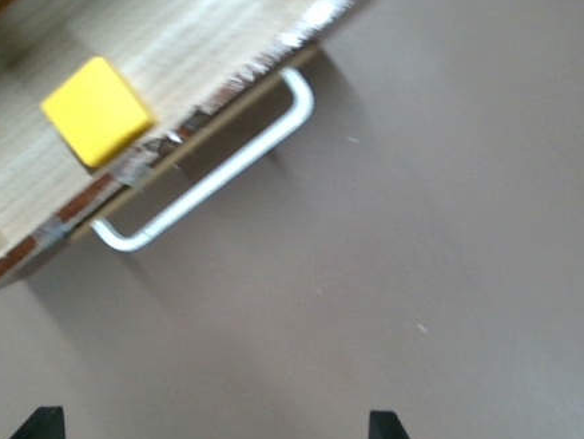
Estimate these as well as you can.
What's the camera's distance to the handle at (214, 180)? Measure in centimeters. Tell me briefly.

33.7 cm or so.

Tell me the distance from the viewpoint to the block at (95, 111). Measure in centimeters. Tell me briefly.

Approximately 30.8 cm.

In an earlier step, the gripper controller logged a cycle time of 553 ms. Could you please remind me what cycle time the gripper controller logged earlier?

The gripper controller logged a cycle time of 553 ms.

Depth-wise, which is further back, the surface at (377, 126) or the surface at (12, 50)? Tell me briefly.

Looks like the surface at (377, 126).

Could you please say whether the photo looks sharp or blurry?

Somewhat blurry

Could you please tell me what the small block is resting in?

The open drawer

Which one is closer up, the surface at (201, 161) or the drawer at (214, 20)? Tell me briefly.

the drawer at (214, 20)

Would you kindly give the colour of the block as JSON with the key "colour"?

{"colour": "yellow"}

